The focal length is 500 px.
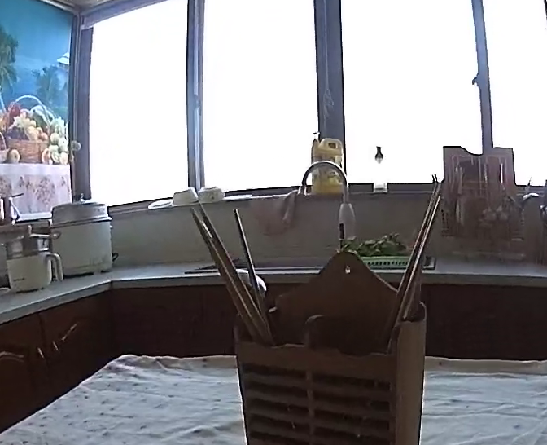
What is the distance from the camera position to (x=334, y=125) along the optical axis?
2.181 m

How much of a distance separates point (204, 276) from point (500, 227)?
3.299 feet

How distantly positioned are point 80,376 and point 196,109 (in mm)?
1395

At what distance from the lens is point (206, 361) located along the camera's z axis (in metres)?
0.734

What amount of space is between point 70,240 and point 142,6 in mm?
1329

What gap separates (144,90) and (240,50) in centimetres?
53.0

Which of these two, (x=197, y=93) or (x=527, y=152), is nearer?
(x=527, y=152)

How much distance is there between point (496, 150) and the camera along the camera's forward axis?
1.731m

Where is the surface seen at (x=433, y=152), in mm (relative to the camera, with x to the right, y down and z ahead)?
(656, -320, 2045)

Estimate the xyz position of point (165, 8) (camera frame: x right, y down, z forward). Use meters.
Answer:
(-0.575, -1.162, 2.459)

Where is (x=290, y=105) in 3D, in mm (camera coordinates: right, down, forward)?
(66, -543, 2276)

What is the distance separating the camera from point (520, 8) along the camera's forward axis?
6.340 ft

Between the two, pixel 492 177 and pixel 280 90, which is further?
pixel 280 90

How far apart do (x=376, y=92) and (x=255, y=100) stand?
0.553m

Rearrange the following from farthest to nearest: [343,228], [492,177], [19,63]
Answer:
[19,63], [343,228], [492,177]

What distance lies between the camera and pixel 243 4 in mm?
2351

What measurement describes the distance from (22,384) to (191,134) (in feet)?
4.819

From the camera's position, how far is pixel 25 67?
2186mm

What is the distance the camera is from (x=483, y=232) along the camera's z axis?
1.654 m

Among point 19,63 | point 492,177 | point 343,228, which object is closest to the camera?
point 492,177

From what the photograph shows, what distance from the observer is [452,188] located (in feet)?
5.531

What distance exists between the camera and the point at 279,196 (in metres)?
2.060

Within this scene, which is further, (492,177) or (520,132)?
(520,132)
